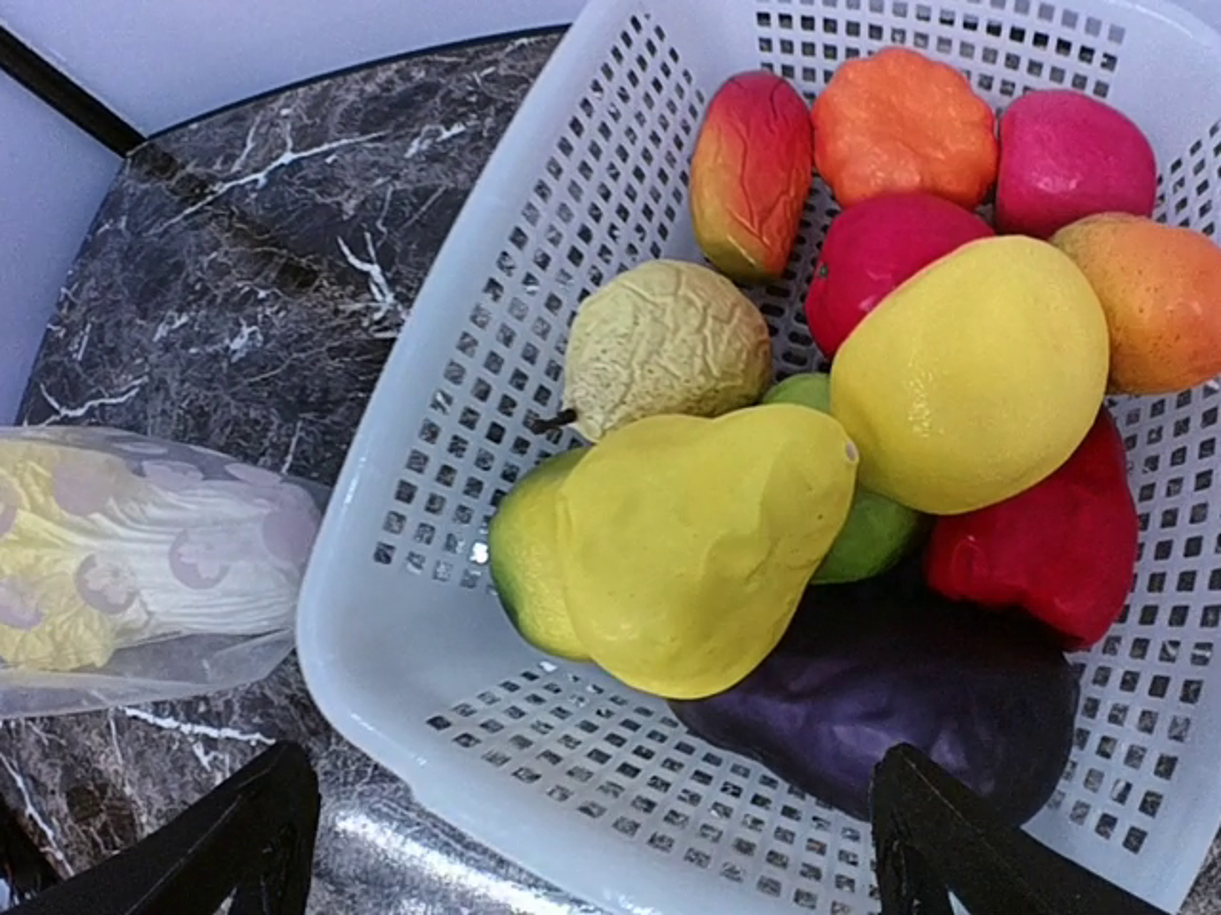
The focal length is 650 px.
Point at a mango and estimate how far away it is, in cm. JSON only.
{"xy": [752, 166], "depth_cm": 23.9}
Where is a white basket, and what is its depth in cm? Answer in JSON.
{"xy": [561, 767], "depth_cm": 17.2}
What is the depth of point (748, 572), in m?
0.140
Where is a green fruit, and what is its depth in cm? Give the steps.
Pixel: (523, 544)
Endpoints: (538, 466), (538, 647)
Size in the image = 647 - 466 = 181 px
Real size ≈ 5.9 cm
Distance from the camera = focal length · real size / size in the image = 650 · 5.9 / 181 = 21.2 cm
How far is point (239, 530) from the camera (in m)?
0.232
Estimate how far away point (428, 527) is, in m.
0.213
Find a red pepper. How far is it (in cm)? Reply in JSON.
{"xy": [1050, 551], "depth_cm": 14.8}
